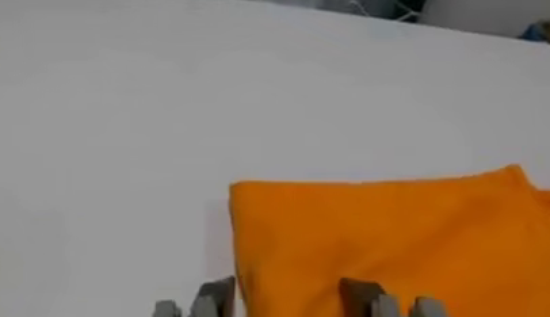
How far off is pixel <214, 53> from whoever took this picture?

18.1in.

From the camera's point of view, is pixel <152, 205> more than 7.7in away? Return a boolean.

True

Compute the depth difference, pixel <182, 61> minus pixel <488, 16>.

-68.9in.

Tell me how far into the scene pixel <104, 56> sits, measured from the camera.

16.2in.

